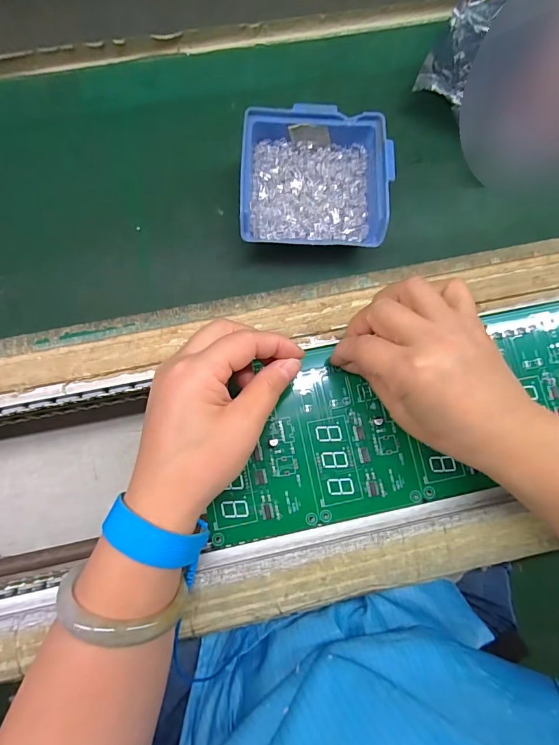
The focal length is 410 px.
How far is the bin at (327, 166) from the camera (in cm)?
30.5
